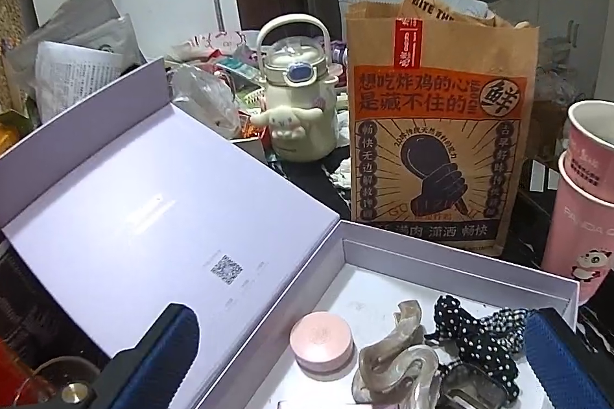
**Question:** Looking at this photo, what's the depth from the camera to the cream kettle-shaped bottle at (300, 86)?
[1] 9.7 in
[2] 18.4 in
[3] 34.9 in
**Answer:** [2]

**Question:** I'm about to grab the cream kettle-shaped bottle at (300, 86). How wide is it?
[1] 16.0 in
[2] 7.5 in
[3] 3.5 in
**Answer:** [3]

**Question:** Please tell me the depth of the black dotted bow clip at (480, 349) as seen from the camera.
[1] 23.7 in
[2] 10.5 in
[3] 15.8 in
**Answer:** [2]

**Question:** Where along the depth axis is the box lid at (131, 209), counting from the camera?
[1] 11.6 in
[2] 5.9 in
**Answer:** [1]

